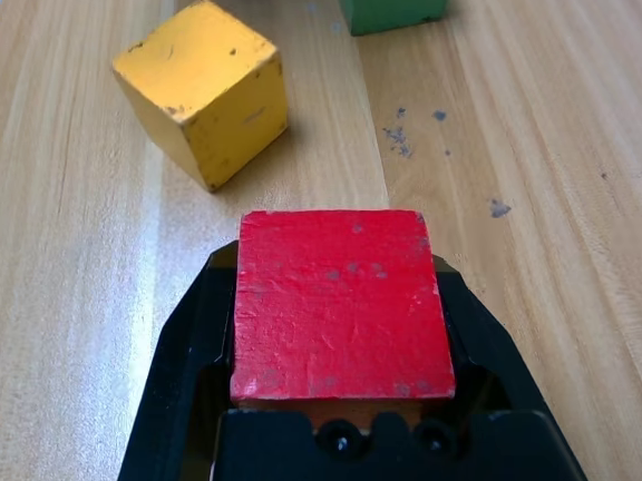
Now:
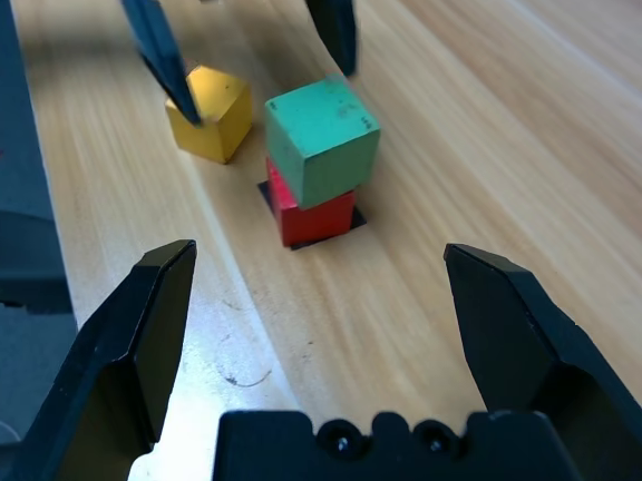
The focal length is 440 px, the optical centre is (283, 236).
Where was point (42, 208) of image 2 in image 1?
hidden
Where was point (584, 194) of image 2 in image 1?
out of view
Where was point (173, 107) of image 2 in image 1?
[118, 73]
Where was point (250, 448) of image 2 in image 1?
on the gripper
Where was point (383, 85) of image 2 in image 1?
[559, 100]
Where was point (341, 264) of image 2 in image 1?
hidden
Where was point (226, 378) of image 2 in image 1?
out of view
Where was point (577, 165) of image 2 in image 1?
out of view
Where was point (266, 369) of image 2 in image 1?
out of view
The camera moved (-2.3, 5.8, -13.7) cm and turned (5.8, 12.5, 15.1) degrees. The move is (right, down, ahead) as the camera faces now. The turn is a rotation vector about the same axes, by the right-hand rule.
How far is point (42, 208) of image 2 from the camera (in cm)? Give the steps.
Same point in image 1: hidden, so can't triangulate
Depth by eye ≈ 115.6 cm
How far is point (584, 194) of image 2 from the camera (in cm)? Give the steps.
Same point in image 1: out of view, so can't triangulate
Depth by eye ≈ 26.5 cm
